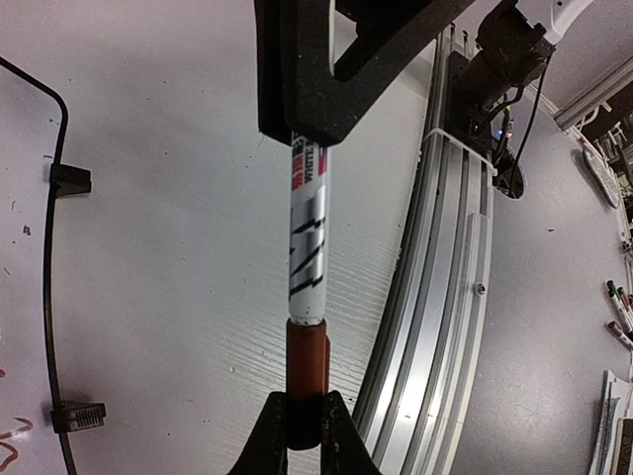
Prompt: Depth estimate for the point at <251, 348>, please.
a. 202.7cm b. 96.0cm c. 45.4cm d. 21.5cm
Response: d

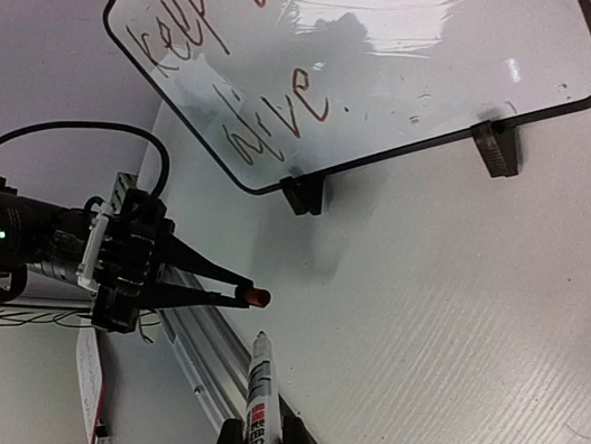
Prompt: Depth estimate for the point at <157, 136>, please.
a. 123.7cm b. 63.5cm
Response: b

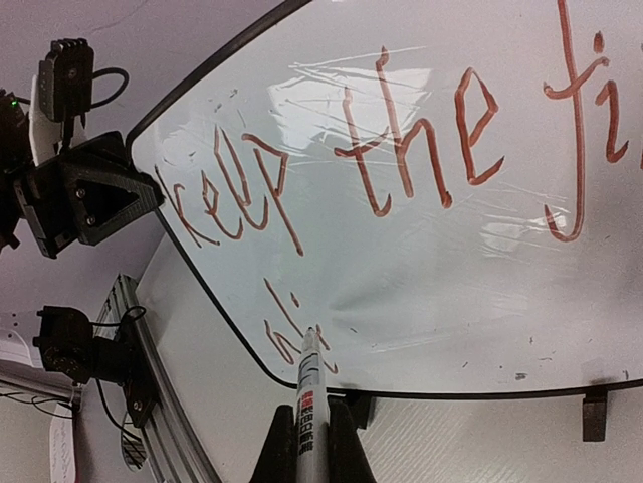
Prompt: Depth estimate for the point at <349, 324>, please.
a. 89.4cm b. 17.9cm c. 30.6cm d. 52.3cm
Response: b

